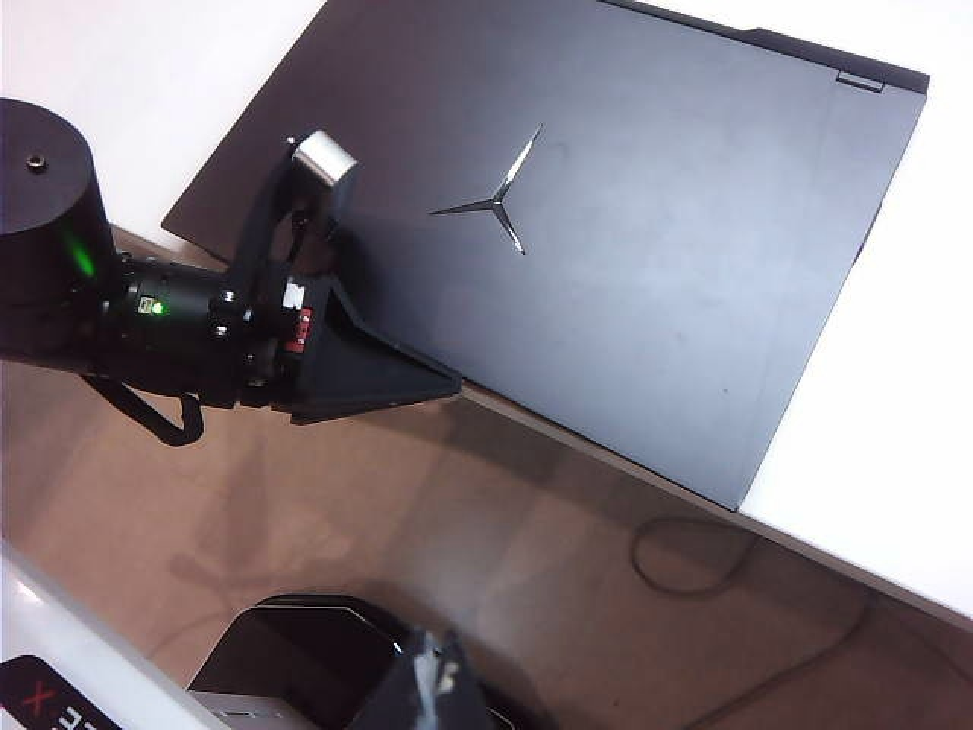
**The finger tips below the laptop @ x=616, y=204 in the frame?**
yes

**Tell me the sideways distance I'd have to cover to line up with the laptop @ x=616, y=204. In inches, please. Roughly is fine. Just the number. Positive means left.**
-3

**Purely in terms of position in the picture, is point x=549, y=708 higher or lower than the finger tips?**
lower

